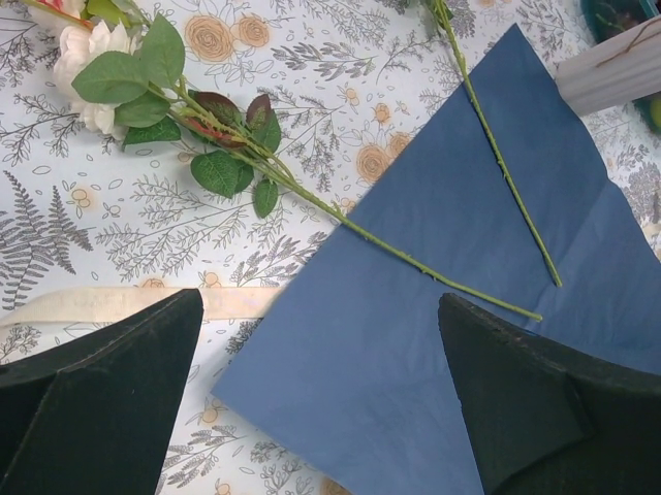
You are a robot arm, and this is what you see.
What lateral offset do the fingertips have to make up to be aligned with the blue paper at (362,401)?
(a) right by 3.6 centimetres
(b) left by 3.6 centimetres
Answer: a
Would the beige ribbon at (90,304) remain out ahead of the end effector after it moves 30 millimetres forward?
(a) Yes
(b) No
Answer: a
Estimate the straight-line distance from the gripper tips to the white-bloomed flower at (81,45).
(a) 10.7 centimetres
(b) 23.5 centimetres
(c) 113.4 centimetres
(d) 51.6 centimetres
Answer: b
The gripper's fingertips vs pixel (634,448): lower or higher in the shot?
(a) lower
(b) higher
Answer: b
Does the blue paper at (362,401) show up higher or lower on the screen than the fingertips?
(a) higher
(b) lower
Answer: b
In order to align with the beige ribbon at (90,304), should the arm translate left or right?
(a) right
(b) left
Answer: b
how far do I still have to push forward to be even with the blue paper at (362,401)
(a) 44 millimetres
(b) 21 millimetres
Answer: a
